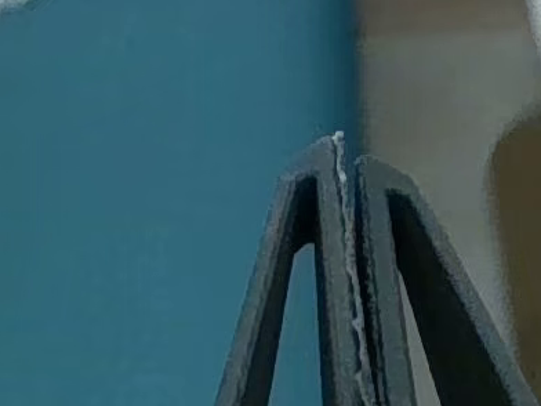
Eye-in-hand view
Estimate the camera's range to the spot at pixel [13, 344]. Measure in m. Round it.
It's 0.64 m away.
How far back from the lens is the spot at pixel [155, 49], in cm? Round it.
86 cm.
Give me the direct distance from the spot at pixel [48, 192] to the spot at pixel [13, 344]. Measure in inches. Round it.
Around 6 in.
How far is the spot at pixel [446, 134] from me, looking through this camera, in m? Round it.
Close to 1.38 m.
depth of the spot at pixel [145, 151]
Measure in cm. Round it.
Estimated at 76 cm.
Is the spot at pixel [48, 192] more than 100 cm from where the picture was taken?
Nope
